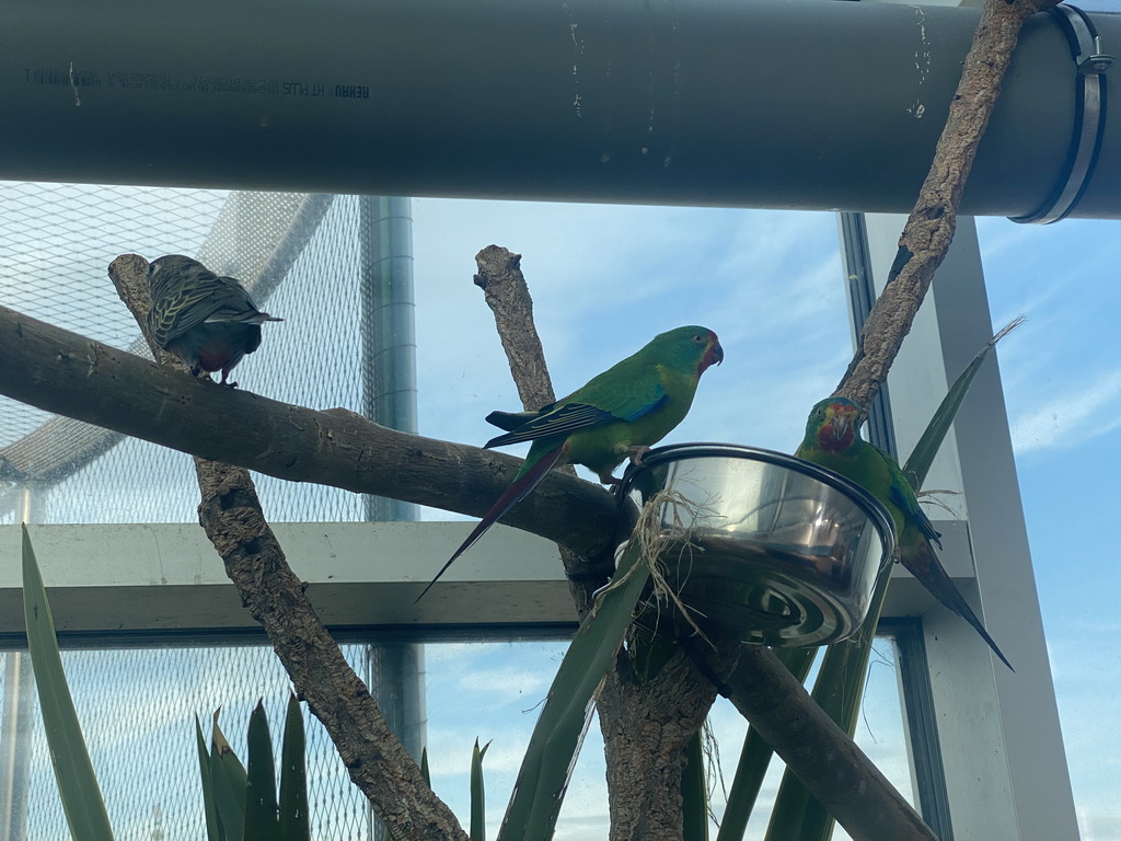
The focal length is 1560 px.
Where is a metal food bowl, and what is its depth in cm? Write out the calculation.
Pixel: (763, 541)
Opposite edges: (622, 480), (871, 590)
Apparent span = √((871 - 622)² + (590 - 480)²) = 272 px
True span ≈ 14.2 cm
Distance = focal length · true span / apparent span = 1560 · 14.2 / 272 = 81.4 cm
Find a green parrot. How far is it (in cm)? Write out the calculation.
Pixel: (603, 418)
Opposite edges: (417, 598), (717, 340)
Apparent span = √((717 - 417)² + (598 - 340)²) = 396 px
True span ≈ 27.0 cm
Distance = focal length · true span / apparent span = 1560 · 27.0 / 396 = 106.4 cm
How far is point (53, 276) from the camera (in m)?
1.387
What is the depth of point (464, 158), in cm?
106.5
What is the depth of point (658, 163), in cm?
109.0
